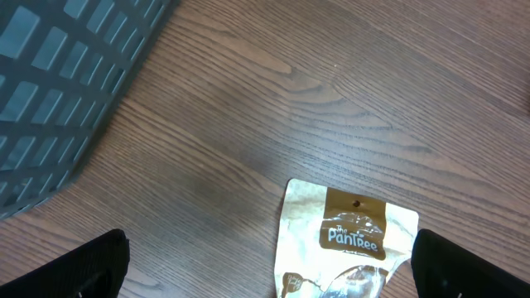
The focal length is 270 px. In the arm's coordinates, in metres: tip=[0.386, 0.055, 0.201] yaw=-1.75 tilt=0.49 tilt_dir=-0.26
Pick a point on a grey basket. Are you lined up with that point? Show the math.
Grey basket: pixel (76, 42)
Spot straight below the gripper: (256, 185)
Error right in the picture ~ -0.119 m
Error up in the picture ~ 0.105 m
Picture right, in the arm's axes = (cos(yaw), sin(yaw)) = (cos(-1.75), sin(-1.75)) = (-0.178, -0.984)
Picture up, in the arm's axes = (-sin(yaw), cos(yaw)) = (0.984, -0.178)
Move = error right * picture right + error up * picture up = -0.119 * (-0.178, -0.984) + 0.105 * (0.984, -0.178) = (0.125, 0.098) m
Goal = tip + move = (0.386, 0.055) + (0.125, 0.098) = (0.511, 0.153) m
Length of the move = sqrt(0.125**2 + 0.098**2) = 0.159 m
Lined up (within 0.02 m)? 0.159 >= 0.02, so no
